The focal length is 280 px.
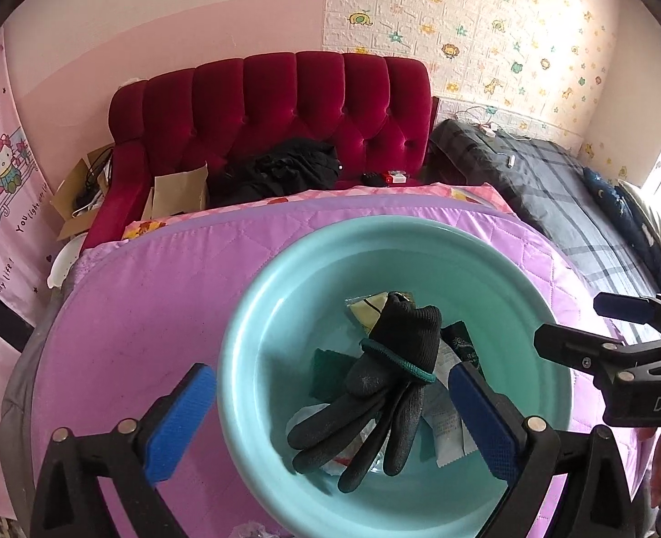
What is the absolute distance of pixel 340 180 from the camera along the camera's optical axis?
1055 mm

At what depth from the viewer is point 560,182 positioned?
1.016 meters

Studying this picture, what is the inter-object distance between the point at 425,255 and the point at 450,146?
111.7 cm

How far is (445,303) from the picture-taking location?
0.268 metres

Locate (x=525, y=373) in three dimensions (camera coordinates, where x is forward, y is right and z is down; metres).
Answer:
(0.193, 0.175, 0.091)

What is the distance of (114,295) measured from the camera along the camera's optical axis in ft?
0.891

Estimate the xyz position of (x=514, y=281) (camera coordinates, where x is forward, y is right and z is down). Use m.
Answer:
(0.215, 0.167, 0.009)

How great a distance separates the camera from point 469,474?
0.165 m

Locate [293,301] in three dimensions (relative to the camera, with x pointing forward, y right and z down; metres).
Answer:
(0.221, -0.029, 0.026)

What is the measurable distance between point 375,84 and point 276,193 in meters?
0.572

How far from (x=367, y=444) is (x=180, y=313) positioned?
0.230 m

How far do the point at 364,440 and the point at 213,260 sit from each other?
258mm

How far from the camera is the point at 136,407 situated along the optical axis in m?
0.202

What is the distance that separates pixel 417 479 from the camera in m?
0.182

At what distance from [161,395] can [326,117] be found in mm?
971

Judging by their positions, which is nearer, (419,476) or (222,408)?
(222,408)

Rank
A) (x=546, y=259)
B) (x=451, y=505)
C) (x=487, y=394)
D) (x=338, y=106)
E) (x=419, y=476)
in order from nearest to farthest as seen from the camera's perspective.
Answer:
1. (x=487, y=394)
2. (x=451, y=505)
3. (x=419, y=476)
4. (x=546, y=259)
5. (x=338, y=106)

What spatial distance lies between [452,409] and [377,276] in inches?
5.50

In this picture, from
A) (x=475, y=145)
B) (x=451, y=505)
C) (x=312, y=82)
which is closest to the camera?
(x=451, y=505)

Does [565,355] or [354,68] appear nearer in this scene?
[565,355]

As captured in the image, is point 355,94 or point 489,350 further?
point 355,94

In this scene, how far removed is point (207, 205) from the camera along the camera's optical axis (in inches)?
32.90

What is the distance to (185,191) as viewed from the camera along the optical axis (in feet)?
2.740
